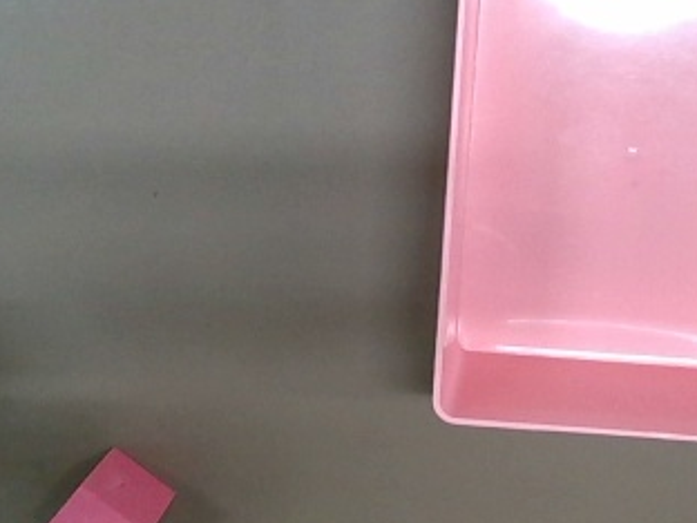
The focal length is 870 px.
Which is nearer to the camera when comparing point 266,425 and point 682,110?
point 682,110

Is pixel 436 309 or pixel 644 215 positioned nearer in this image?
pixel 644 215

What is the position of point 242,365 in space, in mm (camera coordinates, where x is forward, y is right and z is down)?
(651, -77, 76)

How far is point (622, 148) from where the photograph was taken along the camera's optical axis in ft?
1.85

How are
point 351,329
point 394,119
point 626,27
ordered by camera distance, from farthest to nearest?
1. point 351,329
2. point 394,119
3. point 626,27

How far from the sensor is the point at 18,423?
69.3 centimetres

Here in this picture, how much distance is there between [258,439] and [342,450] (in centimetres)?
6.5

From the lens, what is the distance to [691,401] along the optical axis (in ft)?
1.81

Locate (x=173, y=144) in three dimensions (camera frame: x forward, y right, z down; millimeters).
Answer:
(614, -120, -81)

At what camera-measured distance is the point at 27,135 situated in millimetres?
629

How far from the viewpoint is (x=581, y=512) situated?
642mm

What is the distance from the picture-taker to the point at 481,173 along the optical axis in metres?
0.58

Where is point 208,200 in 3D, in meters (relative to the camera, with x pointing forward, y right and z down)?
(0.621, -0.096, -0.043)

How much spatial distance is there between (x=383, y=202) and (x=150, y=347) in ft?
0.68

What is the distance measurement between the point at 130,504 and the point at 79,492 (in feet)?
0.12

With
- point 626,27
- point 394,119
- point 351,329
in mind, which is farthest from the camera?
point 351,329

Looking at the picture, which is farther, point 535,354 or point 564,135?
point 535,354

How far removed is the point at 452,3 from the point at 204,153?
198 millimetres

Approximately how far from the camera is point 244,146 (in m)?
0.61

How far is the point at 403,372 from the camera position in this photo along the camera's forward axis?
0.63m

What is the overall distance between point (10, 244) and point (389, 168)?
0.28m

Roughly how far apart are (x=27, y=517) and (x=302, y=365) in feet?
0.86

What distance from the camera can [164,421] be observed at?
674 mm
